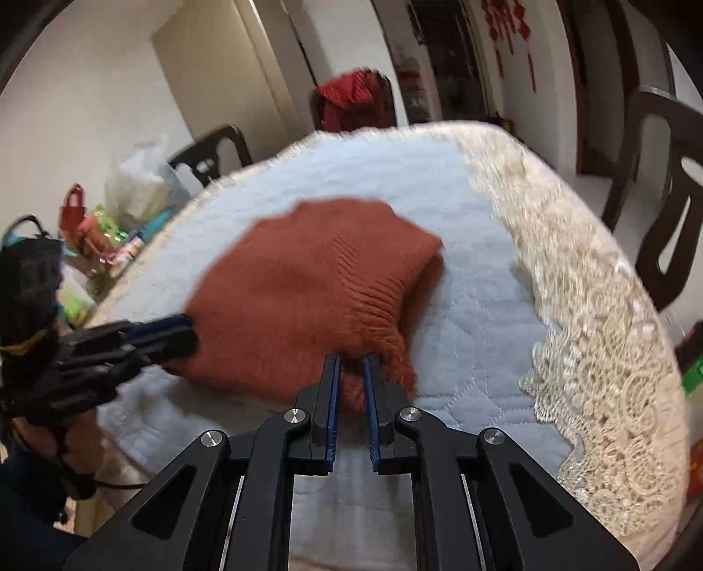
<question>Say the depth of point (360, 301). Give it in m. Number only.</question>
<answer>0.133</answer>
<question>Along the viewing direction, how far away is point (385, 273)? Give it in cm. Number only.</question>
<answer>14.5</answer>
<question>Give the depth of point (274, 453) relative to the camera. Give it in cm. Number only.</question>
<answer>6.0</answer>
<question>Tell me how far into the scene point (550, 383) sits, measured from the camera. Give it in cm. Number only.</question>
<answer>10.4</answer>
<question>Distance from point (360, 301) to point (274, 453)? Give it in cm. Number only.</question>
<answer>8.6</answer>
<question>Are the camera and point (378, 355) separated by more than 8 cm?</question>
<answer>Yes</answer>
